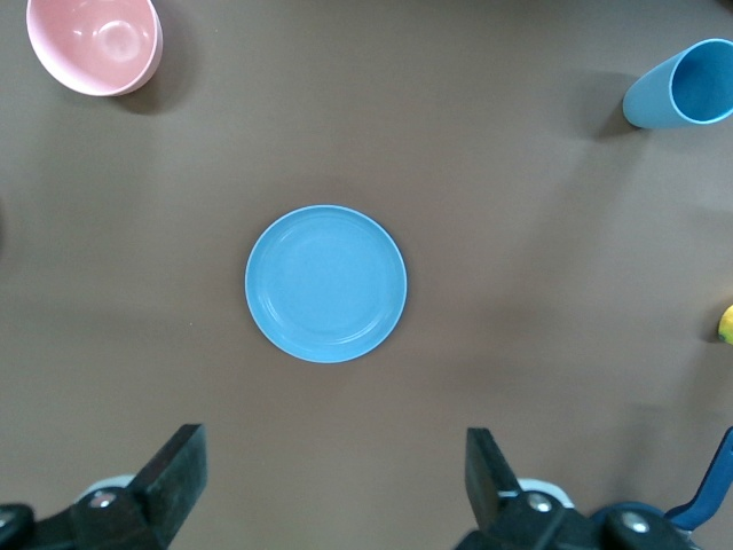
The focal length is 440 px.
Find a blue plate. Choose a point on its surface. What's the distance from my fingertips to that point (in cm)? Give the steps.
Where the fingertips would meet: at (340, 438), depth ~ 16.4 cm
Blue plate: at (326, 275), depth ~ 56.6 cm
Forward = object depth - fingertip depth = 56.6 - 16.4 = 40.2 cm
Right of the fingertips ~ -4.3 cm
Down from the fingertips ~ -6.1 cm
Distance = sqrt(forward**2 + right**2 + down**2) = sqrt(40.2**2 + (-4.3)**2 + (-6.1)**2) = 40.9 cm
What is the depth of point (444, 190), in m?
0.549
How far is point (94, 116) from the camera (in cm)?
53.2
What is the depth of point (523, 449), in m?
0.615
